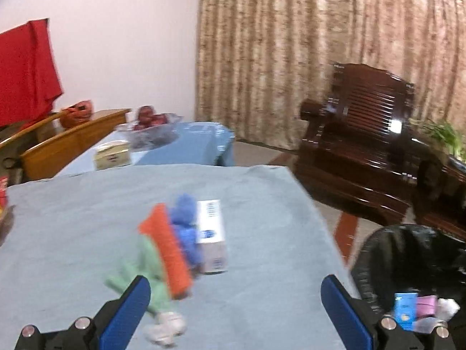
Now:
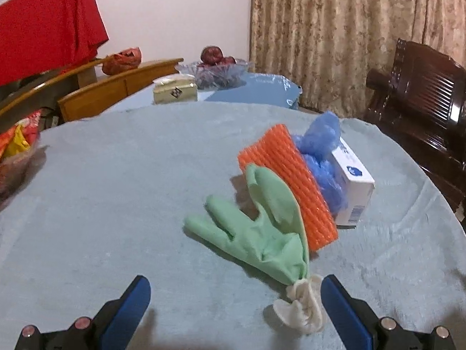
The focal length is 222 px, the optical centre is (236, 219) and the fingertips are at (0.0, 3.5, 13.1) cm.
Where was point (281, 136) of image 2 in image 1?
[157, 214]
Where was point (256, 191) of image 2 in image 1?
[143, 255]
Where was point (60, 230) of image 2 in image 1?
[31, 281]
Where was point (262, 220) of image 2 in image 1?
[147, 274]
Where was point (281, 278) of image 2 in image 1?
[156, 311]
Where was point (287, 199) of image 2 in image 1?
[156, 261]
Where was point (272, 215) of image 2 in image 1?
[152, 271]
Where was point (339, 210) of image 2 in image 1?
[199, 263]
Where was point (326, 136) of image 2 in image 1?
[186, 212]
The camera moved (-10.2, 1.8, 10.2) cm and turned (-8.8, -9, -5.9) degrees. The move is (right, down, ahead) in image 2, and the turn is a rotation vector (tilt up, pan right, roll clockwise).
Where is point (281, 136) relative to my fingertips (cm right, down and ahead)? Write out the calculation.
Match in image 1: (157, 214)
Lens distortion: too large to triangulate
Depth: about 20.8 cm
Right of the camera: about 4.5 cm
Down from the camera: about -8.3 cm
From the fingertips = (right, down, depth) - fingertips = (4.5, -8.3, 20.8) - (0.0, 3.5, 13.1) = (4.5, -11.8, 7.7) cm
Would closing now pinch that exact spot? no
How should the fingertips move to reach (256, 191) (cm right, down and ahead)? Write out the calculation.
Match in image 1: (143, 255)
Lens distortion: too large to triangulate
Depth: about 20.3 cm
Right of the camera = (x - centre x) * depth / focal length = (256 - 236) * 20.3 / 222 = 1.8 cm
Down from the camera = (y - centre y) * depth / focal length = (191 - 219) * 20.3 / 222 = -2.6 cm
From the fingertips = (right, down, depth) - fingertips = (1.8, -2.6, 20.3) - (0.0, 3.5, 13.1) = (1.8, -6.1, 7.2) cm
Would closing now pinch that exact spot? no
